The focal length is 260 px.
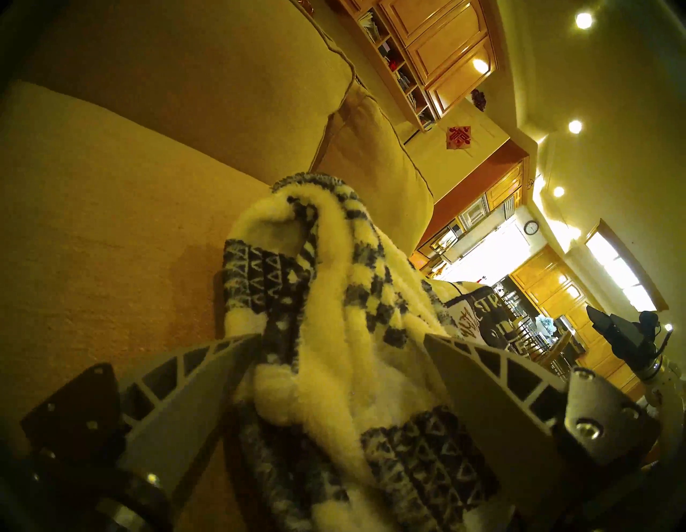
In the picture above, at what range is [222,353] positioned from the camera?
8.5 centimetres

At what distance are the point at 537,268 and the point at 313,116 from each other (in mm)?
6046

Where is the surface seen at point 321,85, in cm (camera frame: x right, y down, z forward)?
(-3.4, -29.8, 40.2)

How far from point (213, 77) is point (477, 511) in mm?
426

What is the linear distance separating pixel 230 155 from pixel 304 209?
0.758 ft

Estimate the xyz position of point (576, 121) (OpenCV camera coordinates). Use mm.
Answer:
(2480, -1534, 2202)

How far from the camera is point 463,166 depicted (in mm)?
2629

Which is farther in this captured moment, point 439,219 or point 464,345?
point 439,219

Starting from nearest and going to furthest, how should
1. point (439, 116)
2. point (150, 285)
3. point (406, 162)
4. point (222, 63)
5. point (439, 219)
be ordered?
1. point (150, 285)
2. point (222, 63)
3. point (406, 162)
4. point (439, 116)
5. point (439, 219)

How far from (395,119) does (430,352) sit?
9.488 feet

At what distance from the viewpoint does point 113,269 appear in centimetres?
10.4

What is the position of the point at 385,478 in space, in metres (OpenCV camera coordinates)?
(0.016, 0.077, 0.085)

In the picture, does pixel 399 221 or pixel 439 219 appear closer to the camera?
pixel 399 221

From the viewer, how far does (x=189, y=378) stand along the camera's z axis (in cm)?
6.9

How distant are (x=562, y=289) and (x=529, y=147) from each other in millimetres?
3253

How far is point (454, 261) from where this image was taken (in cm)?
489.3

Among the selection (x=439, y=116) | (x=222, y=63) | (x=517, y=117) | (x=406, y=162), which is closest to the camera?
(x=222, y=63)

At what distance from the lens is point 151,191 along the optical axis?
15.7 cm

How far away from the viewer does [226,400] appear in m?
0.09

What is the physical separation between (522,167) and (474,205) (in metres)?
0.89

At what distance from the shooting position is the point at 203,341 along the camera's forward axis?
4.66 inches

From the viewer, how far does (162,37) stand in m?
0.21

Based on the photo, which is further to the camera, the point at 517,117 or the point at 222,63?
the point at 517,117
